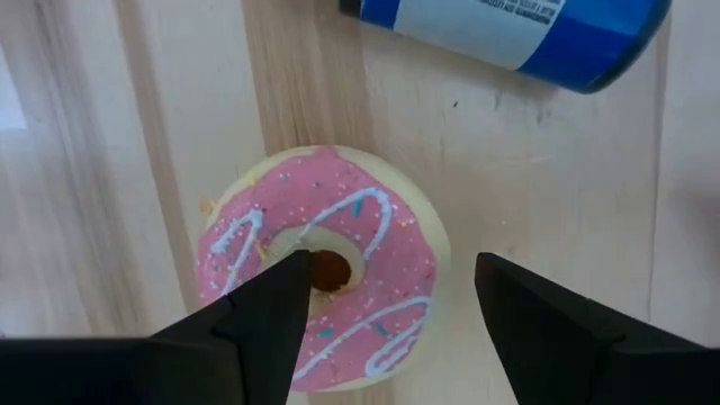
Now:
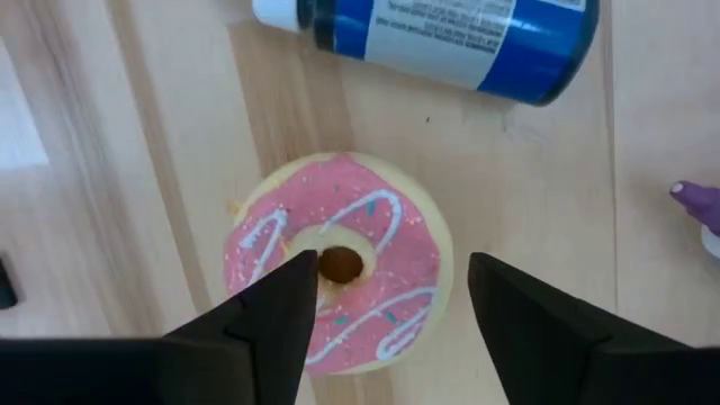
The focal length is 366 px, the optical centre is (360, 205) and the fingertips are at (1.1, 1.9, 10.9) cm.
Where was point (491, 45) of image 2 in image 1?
[546, 13]
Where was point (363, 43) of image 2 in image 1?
[395, 6]
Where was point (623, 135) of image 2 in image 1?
[674, 133]
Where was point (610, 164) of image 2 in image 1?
[654, 165]
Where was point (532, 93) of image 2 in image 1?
[582, 78]
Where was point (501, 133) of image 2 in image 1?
[535, 124]
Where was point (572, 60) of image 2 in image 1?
[637, 41]
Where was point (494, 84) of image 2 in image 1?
[539, 65]
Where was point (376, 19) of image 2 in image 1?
out of view
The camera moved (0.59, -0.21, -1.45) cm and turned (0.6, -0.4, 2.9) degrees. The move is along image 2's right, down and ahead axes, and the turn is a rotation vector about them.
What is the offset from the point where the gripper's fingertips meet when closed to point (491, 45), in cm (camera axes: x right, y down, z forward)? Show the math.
Match in image 1: (546, 13)
Lens distortion: small
Without the rotation = (546, 13) rotated by (-0.6, 0.4, -2.9) degrees = (538, 8)
Shift in x = 538 - 491 = 47 px
Pixels from centre = 538 - 360 = 178 px
Depth = (focal length * move right - pixels from centre * move ahead) / shift = (366 * 0.59 - 178 * (-1.45)) / 47 = (215.94 - (-258.1)) / 47 = 474.04 / 47 = 10.1 cm
Right of the camera = (x - centre x) * depth / focal length = (491 - 360) * 10.1 / 366 = 3.6 cm
Down from the camera = (y - centre y) * depth / focal length = (45 - 205) * 10.1 / 366 = -4.4 cm
Offset = (right, down, depth) - fingertips = (3.6, -4.4, 10.1) - (1.1, 1.9, 10.9) = (2.5, -6.3, -0.8) cm
If I closed now, would that point be between the fingertips? no
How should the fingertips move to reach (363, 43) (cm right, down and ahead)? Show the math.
Match in image 1: (395, 6)
Lens distortion: small
Without the rotation = (395, 6) rotated by (-0.6, 0.4, -2.9) degrees = (387, 9)
Shift in y = 9 - 43 = -34 px
Pixels from centre = 9 - 205 = -196 px
Depth = (focal length * move down - pixels from centre * move ahead) / shift = (366 * (-0.21) - (-196) * (-1.45)) / (-34) = (-76.86 - 284.2) / (-34) = -361.06 / (-34) = 10.6 cm
Right of the camera = (x - centre x) * depth / focal length = (363 - 360) * 10.6 / 366 = 0.1 cm
Down from the camera = (y - centre y) * depth / focal length = (43 - 205) * 10.6 / 366 = -4.7 cm
Offset = (right, down, depth) - fingertips = (0.1, -4.7, 10.6) - (1.1, 1.9, 10.9) = (-1.0, -6.6, -0.3) cm
If I closed now, would that point be between the fingertips? no
